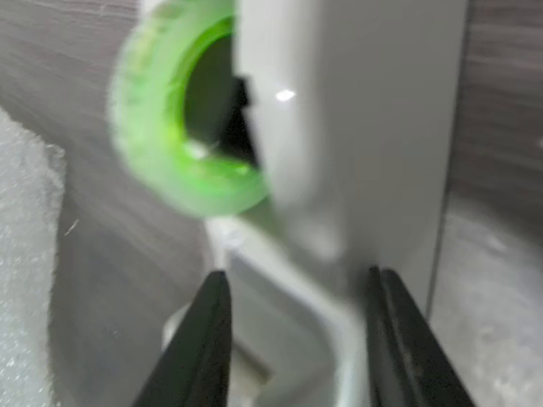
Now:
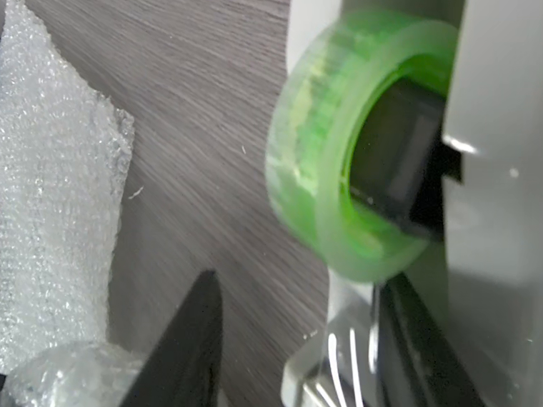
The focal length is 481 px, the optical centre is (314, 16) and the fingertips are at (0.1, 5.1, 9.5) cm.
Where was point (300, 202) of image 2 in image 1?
[138, 153]
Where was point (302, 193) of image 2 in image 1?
[137, 144]
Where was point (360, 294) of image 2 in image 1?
[228, 240]
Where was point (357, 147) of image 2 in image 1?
[187, 100]
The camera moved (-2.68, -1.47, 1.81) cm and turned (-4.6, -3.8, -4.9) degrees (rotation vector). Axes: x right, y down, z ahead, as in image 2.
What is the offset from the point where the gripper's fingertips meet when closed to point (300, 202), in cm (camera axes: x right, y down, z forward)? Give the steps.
In image 1: (138, 153)
Lens distortion: small
Without the rotation = (138, 153) rotated by (4.6, 3.8, 4.9) degrees = (167, 96)
Shift in x = 167 - 300 = -133 px
Pixels from centre = 167 - 314 = -147 px
Depth = (focal length * move right - pixels from centre * move ahead) / shift = (481 * (-2.68) - (-147) * 1.81) / (-133) = (-1289.08 - (-266.07)) / (-133) = -1023.01 / (-133) = 7.7 cm
Right of the camera ~ -0.2 cm
Down from the camera ~ 2.8 cm
Offset = (right, down, depth) - fingertips = (-0.2, 2.8, 7.7) - (0.1, 5.1, 9.5) = (-0.3, -2.3, -1.8) cm
If I closed now, would that point be between the fingertips? no
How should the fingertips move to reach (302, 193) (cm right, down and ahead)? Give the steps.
In image 1: (137, 144)
Lens distortion: small
Without the rotation = (137, 144) rotated by (4.6, 3.8, 4.9) degrees = (167, 88)
Shift in x = 167 - 302 = -135 px
Pixels from centre = 167 - 314 = -147 px
Depth = (focal length * move right - pixels from centre * move ahead) / shift = (481 * (-2.68) - (-147) * 1.81) / (-135) = (-1289.08 - (-266.07)) / (-135) = -1023.01 / (-135) = 7.6 cm
Right of the camera ~ -0.2 cm
Down from the camera ~ 2.6 cm
Offset = (right, down, depth) - fingertips = (-0.2, 2.6, 7.6) - (0.1, 5.1, 9.5) = (-0.3, -2.5, -1.9) cm
If I closed now, would that point be between the fingertips? no
